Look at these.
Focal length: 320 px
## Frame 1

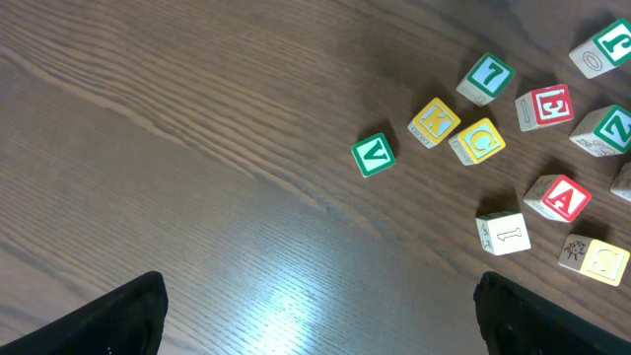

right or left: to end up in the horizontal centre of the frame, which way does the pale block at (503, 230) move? left
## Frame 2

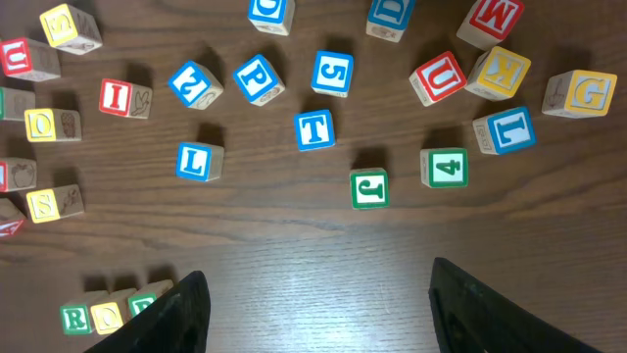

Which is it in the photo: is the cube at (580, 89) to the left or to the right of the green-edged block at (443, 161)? right
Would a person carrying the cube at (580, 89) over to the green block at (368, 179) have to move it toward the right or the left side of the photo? left
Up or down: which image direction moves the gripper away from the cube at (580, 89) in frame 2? down
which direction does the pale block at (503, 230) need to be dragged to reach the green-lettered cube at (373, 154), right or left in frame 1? left
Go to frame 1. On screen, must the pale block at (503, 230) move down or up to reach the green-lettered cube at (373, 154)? up
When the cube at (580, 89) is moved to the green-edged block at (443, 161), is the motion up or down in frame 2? down
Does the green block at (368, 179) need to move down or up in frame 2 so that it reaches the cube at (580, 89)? up
